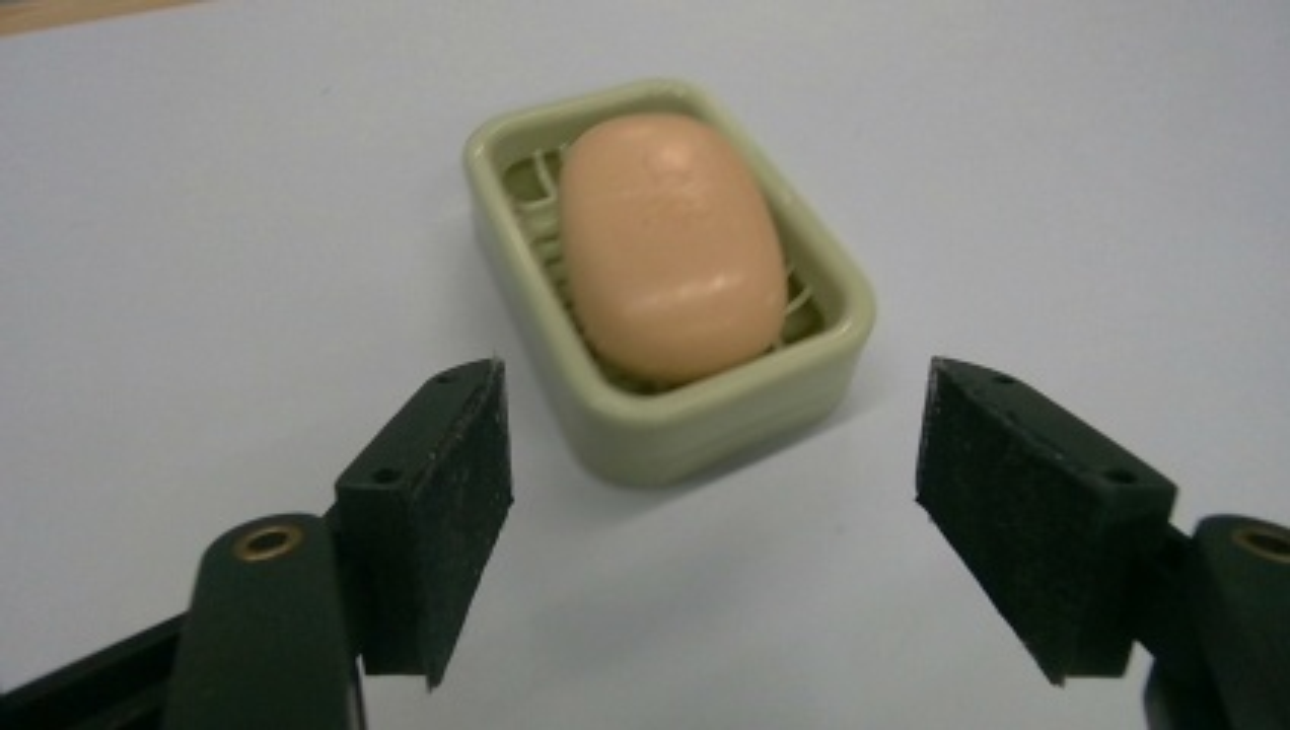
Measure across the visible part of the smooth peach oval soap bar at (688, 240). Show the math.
True size ≈ 5.5 cm
Endpoints: (570, 270), (771, 220)
Apparent size = √((771 - 570)² + (270 - 220)²) = 207 px
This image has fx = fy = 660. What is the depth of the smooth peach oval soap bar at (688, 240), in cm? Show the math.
Depth = focal length × true size / apparent size = 660 × 5.5 / 207 = 17.5 cm
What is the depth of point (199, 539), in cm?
16.0
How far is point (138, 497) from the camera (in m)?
0.165
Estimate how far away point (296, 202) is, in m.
0.226
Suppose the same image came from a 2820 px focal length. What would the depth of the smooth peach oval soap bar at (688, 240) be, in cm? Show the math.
Depth = focal length × true size / apparent size = 2820 × 5.5 / 207 = 74.9 cm
